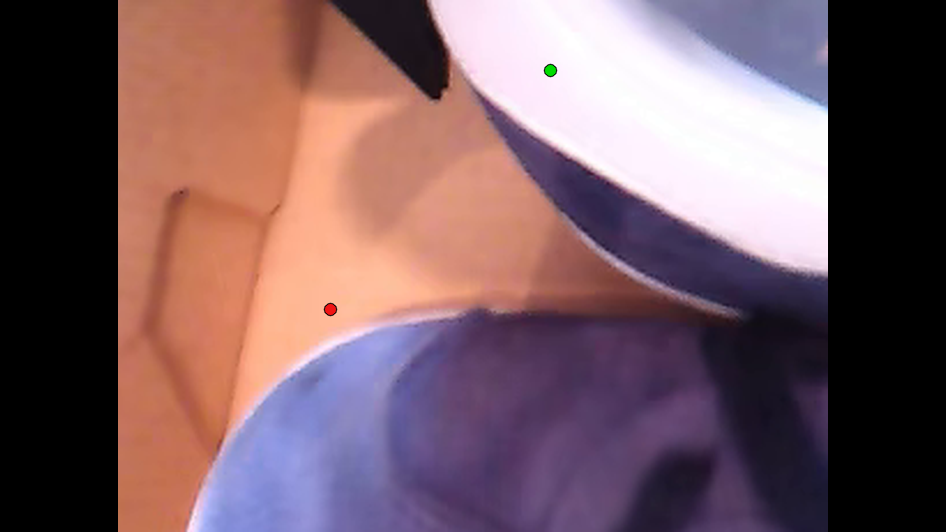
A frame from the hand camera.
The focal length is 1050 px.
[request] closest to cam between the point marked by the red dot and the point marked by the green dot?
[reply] It looks like the point marked by the green dot is nearer.
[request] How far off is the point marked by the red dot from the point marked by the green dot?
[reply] It comes to 11.7 cm.
